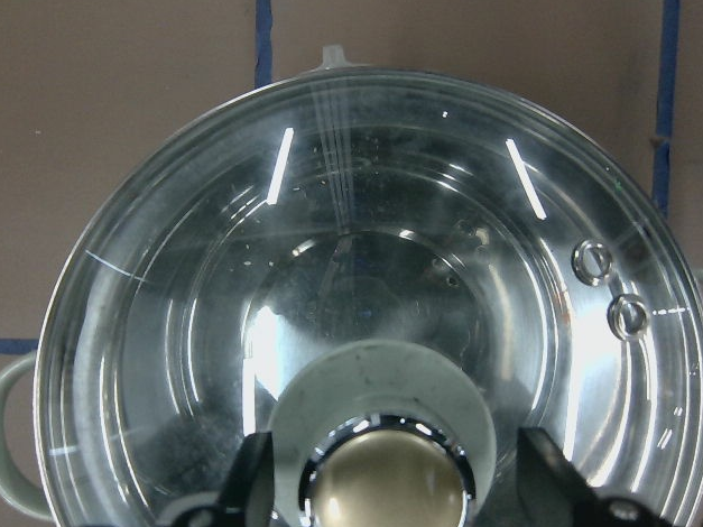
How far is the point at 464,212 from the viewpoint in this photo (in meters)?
0.252

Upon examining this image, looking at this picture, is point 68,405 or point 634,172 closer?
point 68,405

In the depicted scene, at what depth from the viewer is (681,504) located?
7.53 inches

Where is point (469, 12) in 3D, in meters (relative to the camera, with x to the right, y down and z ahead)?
(0.069, -0.147, 0.305)

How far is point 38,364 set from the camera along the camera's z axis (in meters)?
0.180

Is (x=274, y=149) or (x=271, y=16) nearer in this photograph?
(x=274, y=149)

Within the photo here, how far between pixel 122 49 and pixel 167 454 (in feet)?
0.757

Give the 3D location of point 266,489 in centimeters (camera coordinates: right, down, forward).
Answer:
(-2.2, 5.9, 13.6)

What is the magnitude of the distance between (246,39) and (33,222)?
0.553ft

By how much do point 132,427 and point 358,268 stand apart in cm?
13.3

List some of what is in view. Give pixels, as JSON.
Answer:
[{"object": "glass lid", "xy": [385, 218]}]

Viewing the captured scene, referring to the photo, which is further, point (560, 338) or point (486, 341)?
point (486, 341)

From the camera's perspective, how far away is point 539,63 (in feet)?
1.007

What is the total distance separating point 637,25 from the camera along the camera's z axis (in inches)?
12.01

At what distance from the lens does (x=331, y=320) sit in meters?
0.287

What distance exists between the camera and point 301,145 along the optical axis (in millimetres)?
203

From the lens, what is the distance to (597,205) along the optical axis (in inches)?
7.45

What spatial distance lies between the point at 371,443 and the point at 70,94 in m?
0.289
